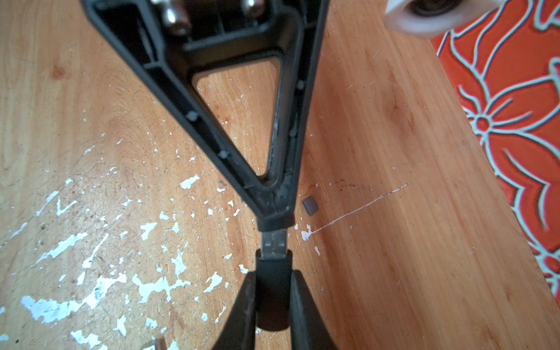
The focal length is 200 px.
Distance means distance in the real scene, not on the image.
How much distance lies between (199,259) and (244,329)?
14.9cm

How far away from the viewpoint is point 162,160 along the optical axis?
21.2 centimetres

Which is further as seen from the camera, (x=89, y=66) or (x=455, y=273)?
(x=455, y=273)

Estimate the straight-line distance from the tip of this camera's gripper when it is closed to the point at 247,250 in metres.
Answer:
0.120

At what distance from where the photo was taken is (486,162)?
1.119 feet

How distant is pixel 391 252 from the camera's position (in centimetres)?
24.9

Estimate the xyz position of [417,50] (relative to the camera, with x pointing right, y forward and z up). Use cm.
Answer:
(27.7, 37.9, 21.7)

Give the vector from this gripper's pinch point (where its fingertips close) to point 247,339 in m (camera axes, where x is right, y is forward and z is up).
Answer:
(-0.010, -0.028, -0.003)

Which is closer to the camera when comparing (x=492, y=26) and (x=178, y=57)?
(x=178, y=57)

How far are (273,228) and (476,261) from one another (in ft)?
1.180

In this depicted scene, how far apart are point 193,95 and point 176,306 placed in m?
0.194

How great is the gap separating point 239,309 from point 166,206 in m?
0.163

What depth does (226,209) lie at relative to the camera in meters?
0.214

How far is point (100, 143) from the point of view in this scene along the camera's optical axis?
7.92 inches

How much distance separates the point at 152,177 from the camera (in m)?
0.204

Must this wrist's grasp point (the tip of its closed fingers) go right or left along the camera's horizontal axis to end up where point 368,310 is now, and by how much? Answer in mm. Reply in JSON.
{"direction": "right", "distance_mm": 107}

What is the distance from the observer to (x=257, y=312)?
0.296 feet

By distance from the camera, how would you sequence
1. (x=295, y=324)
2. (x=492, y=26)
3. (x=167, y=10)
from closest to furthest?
(x=167, y=10) < (x=295, y=324) < (x=492, y=26)

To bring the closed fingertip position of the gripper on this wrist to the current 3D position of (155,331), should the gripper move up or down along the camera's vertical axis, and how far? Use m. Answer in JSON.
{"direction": "down", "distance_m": 0.080}

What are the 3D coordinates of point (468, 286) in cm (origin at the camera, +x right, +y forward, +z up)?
(26.1, 26.4, -14.6)

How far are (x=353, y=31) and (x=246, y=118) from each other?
26.4cm

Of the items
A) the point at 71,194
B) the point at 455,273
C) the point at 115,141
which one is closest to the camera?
the point at 71,194

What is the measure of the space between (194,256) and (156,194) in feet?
0.231

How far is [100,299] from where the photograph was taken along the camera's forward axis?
6.63 inches

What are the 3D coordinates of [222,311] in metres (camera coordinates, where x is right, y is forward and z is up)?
(-0.050, 0.188, -0.125)

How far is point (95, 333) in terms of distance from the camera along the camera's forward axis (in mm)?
162

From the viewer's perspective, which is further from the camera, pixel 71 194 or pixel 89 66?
pixel 89 66
